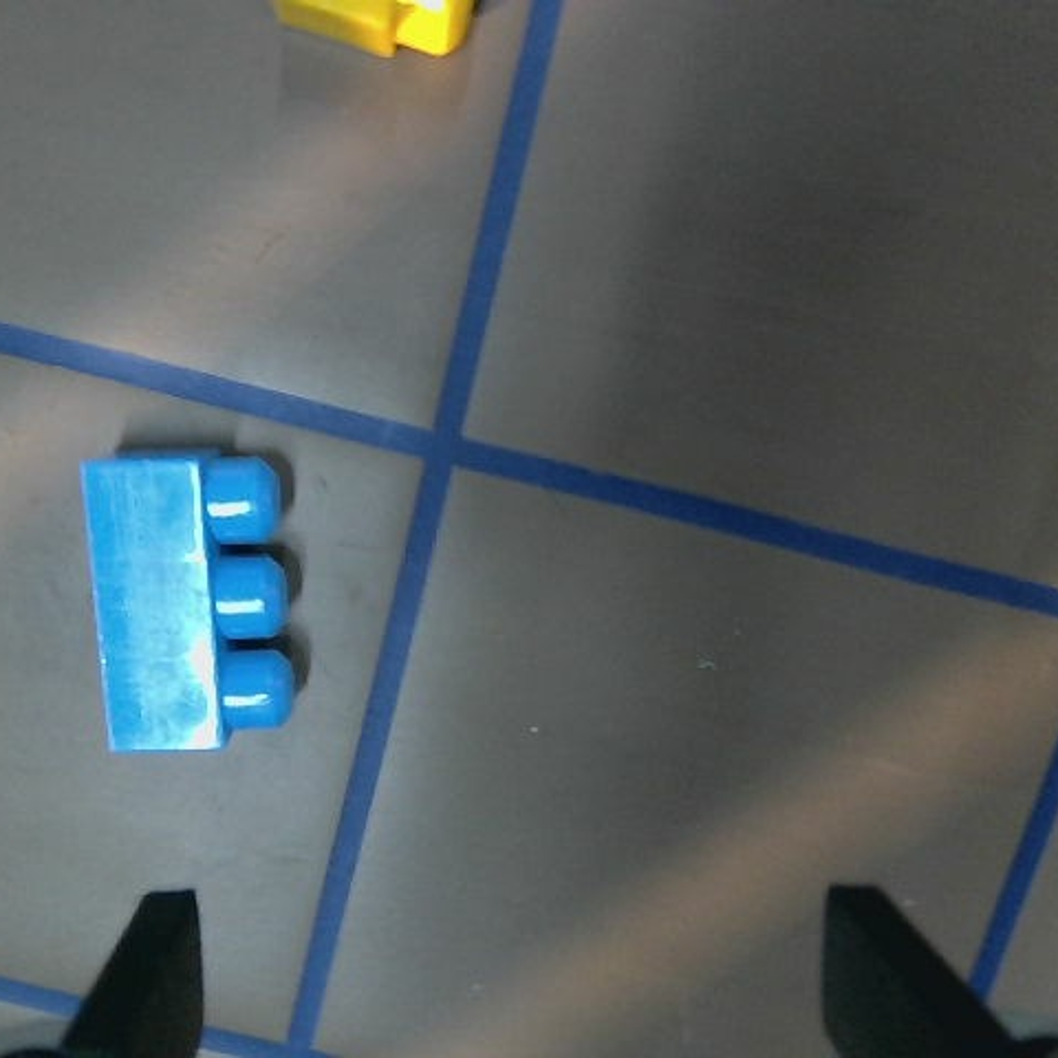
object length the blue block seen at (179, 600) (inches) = 3.7
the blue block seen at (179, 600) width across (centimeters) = 5.9
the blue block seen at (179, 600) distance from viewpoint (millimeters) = 320
